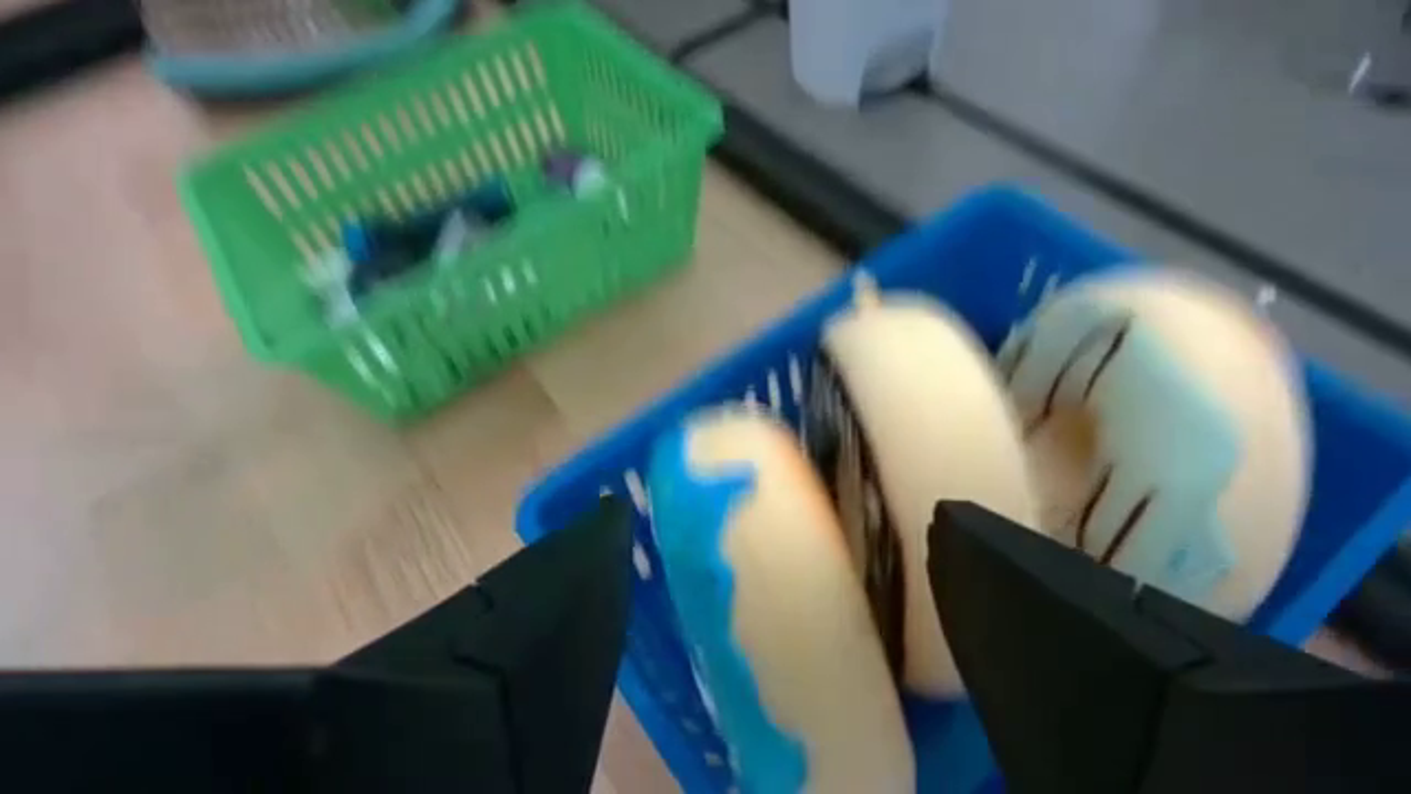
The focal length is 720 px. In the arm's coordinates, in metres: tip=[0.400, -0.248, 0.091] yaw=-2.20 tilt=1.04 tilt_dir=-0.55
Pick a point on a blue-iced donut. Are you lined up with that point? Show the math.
Blue-iced donut: at (759, 596)
Where the gripper would land if it went straight down: (779, 529)
Gap right in the picture ~ -0.004 m
Gap up in the picture ~ -0.009 m
Picture right, in the arm's axes = (cos(yaw), sin(yaw)) = (cos(-2.20), sin(-2.20)) = (-0.589, -0.808)
Picture up, in the arm's axes = (-sin(yaw), cos(yaw)) = (0.808, -0.589)
Move = gap right * picture right + gap up * picture up = -0.004 * (-0.589, -0.808) + (-0.009) * (0.808, -0.589) = (-0.005, 0.009) m
Goal = tip + move = (0.400, -0.248) + (-0.005, 0.009) = (0.395, -0.239) m
Distance to move = sqrt((-0.005)**2 + 0.009**2) = 0.010 m
Lined up (within 0.02 m)? 0.010 < 0.02, so yes
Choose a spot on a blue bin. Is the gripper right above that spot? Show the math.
Blue bin: at (1004, 252)
Where the gripper would land if it went straight down: (779, 529)
Gap right in the picture ~ 0.062 m
Gap up in the picture ~ 0.095 m
Picture right, in the arm's axes = (cos(yaw), sin(yaw)) = (cos(-2.20), sin(-2.20)) = (-0.589, -0.808)
Picture up, in the arm's axes = (-sin(yaw), cos(yaw)) = (0.808, -0.589)
Move = gap right * picture right + gap up * picture up = 0.062 * (-0.589, -0.808) + 0.095 * (0.808, -0.589) = (0.040, -0.106) m
Goal = tip + move = (0.400, -0.248) + (0.040, -0.106) = (0.440, -0.354) m
Distance to move = sqrt(0.040**2 + (-0.106)**2) = 0.113 m
Lined up (within 0.02 m)? 0.113 >= 0.02, so no
